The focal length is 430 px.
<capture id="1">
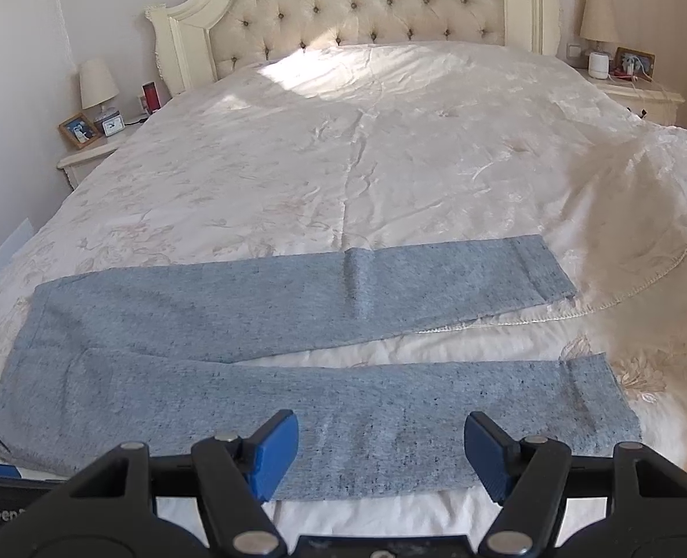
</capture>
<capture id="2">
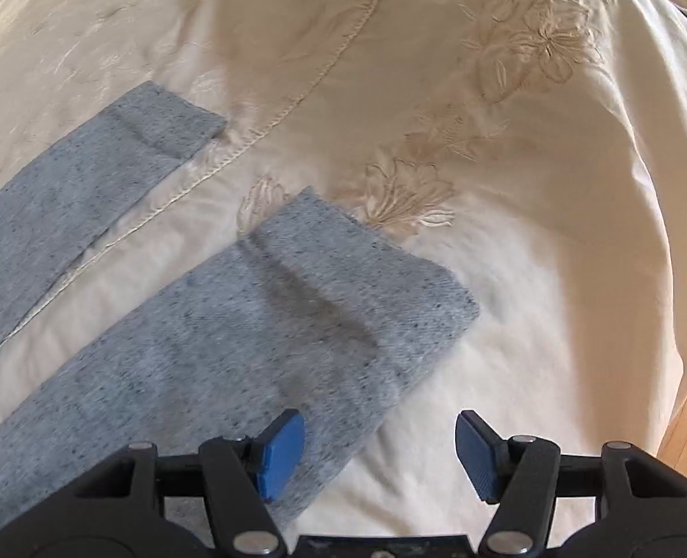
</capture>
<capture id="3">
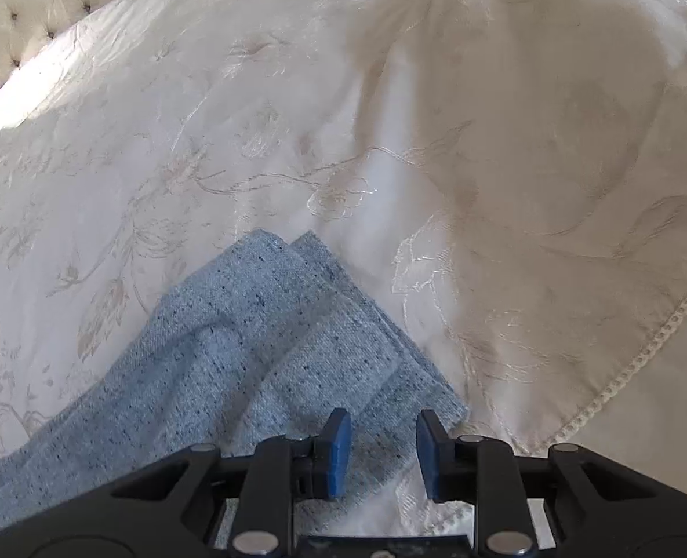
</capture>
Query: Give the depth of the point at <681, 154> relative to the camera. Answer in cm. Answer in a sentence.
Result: The picture puts the point at <681, 154> at a depth of 14 centimeters.
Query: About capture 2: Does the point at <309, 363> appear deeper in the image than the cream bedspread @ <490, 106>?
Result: no
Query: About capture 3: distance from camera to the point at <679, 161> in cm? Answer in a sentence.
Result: The point at <679, 161> lies at roughly 14 centimeters from the camera.
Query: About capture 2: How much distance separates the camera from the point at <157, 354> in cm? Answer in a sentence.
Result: The camera is separated from the point at <157, 354> by 21 centimeters.
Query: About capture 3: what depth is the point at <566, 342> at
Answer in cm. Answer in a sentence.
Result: From where the picture was taken, the point at <566, 342> is about 17 centimeters away.
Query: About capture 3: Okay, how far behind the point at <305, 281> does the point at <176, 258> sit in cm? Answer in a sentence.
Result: The camera's distance to the point at <176, 258> is greater than its distance to the point at <305, 281> by 5 centimeters.
